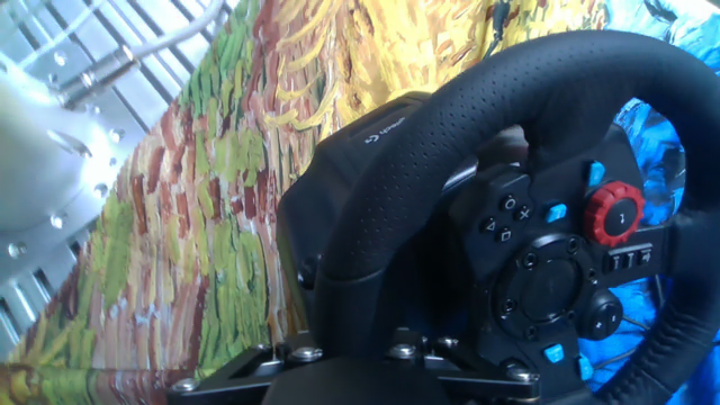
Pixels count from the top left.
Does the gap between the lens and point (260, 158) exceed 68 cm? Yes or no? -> no
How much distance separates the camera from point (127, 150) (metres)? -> about 0.513 m
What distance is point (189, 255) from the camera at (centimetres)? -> about 47.7 cm
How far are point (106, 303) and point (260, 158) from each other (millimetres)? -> about 195 mm
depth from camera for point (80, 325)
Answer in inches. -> about 18.2 in
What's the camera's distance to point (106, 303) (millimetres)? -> about 467 mm
